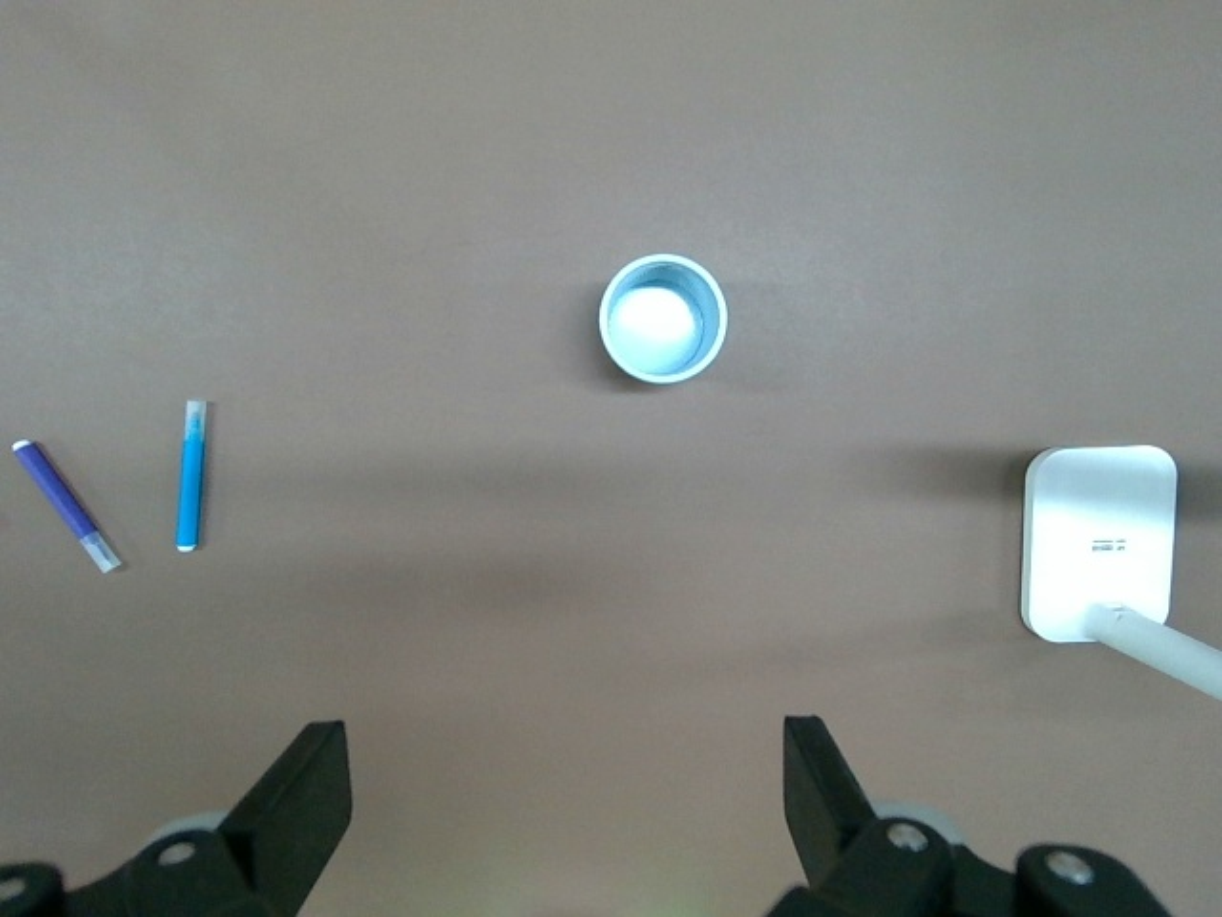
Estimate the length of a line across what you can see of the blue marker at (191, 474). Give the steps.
Physical size ≈ 12.9 cm
Edges: (186, 551), (197, 402)
Size in the image = √((197 - 186)² + (551 - 402)²) = 149 px
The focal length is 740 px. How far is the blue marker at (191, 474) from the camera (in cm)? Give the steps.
Depth = focal length · physical size / size in the image = 740 · 12.9 / 149 = 64.1 cm
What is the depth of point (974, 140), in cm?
59.1
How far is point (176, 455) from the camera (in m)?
0.64
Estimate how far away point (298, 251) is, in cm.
61.1
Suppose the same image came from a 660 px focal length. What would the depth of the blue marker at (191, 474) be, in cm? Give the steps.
Depth = focal length · physical size / size in the image = 660 · 12.9 / 149 = 57.1 cm
